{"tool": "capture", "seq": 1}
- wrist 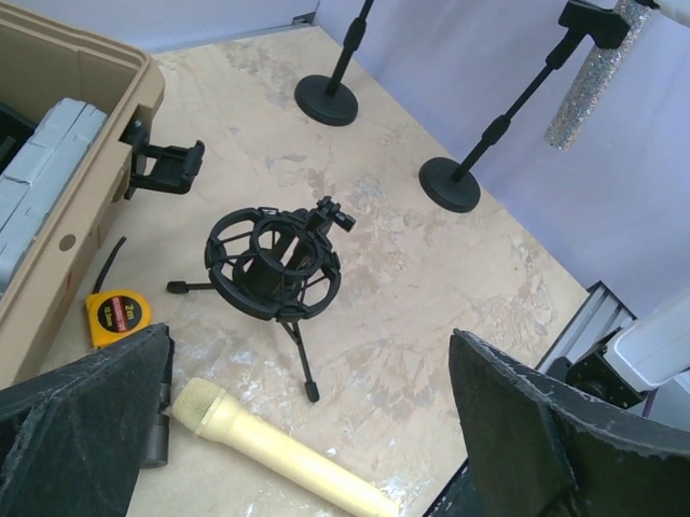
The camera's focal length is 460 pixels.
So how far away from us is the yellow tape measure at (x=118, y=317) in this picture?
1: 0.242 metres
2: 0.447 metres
2
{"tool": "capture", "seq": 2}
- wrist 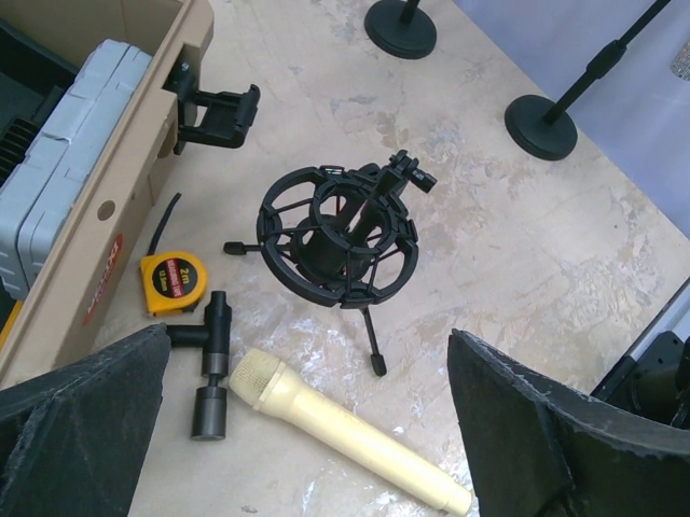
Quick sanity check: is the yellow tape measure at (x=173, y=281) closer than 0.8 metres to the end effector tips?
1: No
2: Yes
2
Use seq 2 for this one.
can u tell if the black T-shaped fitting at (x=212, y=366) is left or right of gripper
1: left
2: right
1
